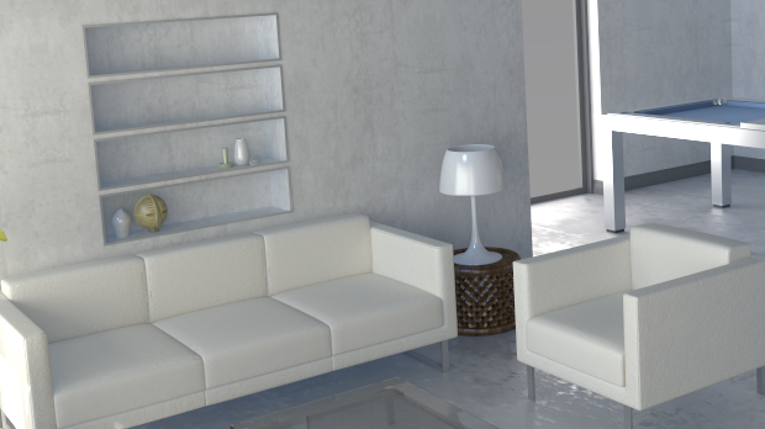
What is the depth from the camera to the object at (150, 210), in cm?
511.5
